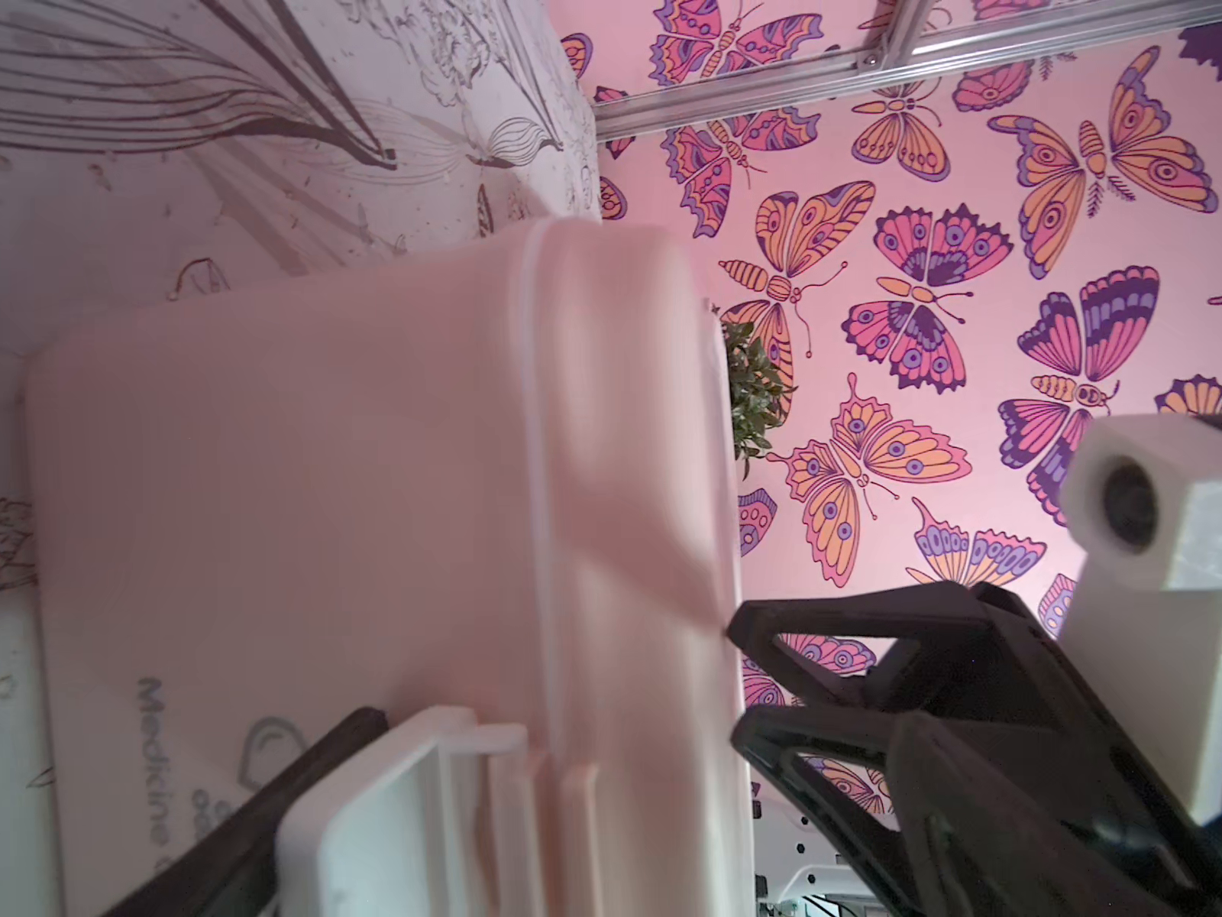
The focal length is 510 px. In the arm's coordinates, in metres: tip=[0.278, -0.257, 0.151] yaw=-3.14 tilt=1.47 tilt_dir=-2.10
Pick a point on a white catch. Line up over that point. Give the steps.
White catch: pixel (404, 800)
Where the gripper would land: (79, 750)
Gap right in the picture ≈ -0.030 m (measured parallel to the ground, though from here the point appears right of the landing spot)
Gap up in the picture ≈ -0.009 m
Picture right, in the arm's axes = (cos(yaw), sin(yaw)) = (cos(-3.14), sin(-3.14)) = (-1.000, -0.002)
Picture up, in the arm's axes = (-sin(yaw), cos(yaw)) = (0.002, -1.000)
Move = gap right × picture right + gap up × picture up = -0.030 × (-1.000, -0.002) + (-0.009) × (0.002, -1.000) = (0.030, 0.009) m
Target = tip + move = (0.278, -0.257) + (0.030, 0.009) = (0.308, -0.248) m
Length of the move = √(0.030² + 0.009²) = 0.031 m
Lined up before the move (within 0.02 m)? 0.031 ≥ 0.02, so no
